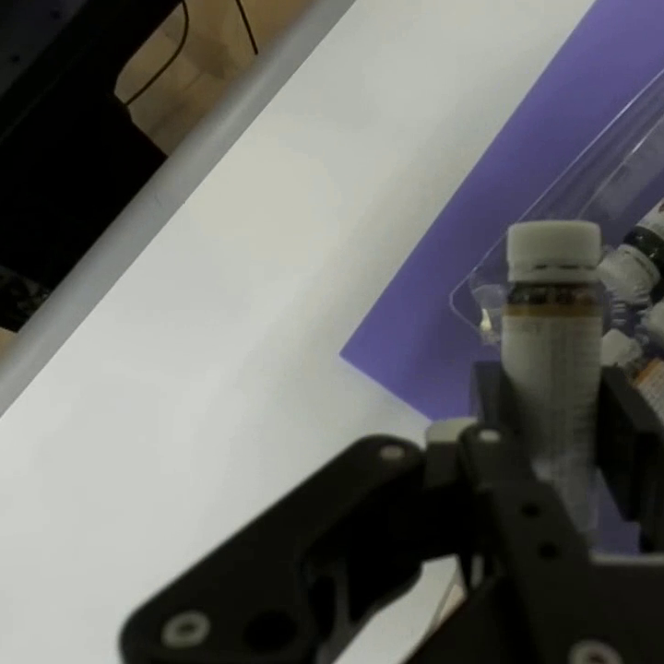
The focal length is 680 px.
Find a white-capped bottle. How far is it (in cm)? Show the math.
Pixel: (554, 347)
Opposite edges: (506, 376), (599, 380)
Span in pixels = sqrt((599 - 506)**2 + (380 - 376)**2) = 93 px
True span ~ 2.1 cm
Distance from the camera = focal length * true span / span in pixels = 680 * 2.1 / 93 = 15.4 cm
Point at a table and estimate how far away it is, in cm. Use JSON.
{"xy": [252, 277], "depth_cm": 31.9}
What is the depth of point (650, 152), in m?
0.295
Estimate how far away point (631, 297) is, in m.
0.267
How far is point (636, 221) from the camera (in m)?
0.283
